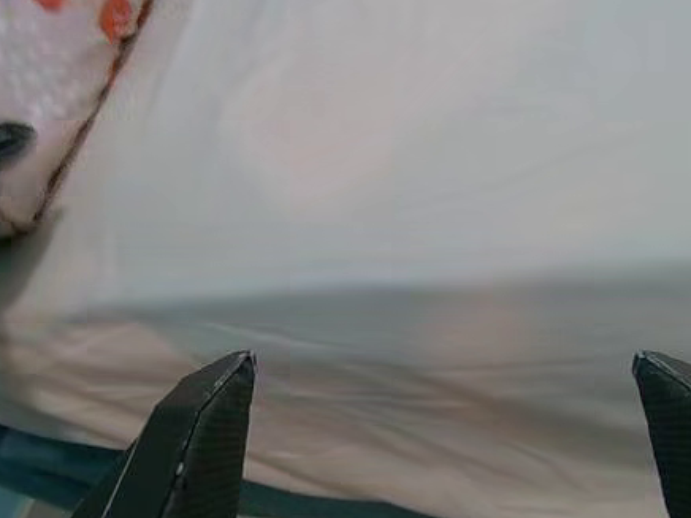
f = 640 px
### Report the depth difference of pixel (65, 45) with respect to pixel (511, 206). Answer in a sentence.
The depth of pixel (65, 45) exceeds that of pixel (511, 206) by 22.4 centimetres.

### Depth reading at pixel (387, 455)? Tell me briefly.
In camera coordinates, pixel (387, 455) has a depth of 34.6 centimetres.

### depth of pixel (344, 45)
Tell me briefly.
The photo places pixel (344, 45) at a depth of 39.2 centimetres.

### Pixel (276, 30): more than 62 centimetres from the lens or not? Yes or no?
No

### Please report the distance between the lens and pixel (461, 34). Tell me briefly.
The photo places pixel (461, 34) at a depth of 34.5 centimetres.

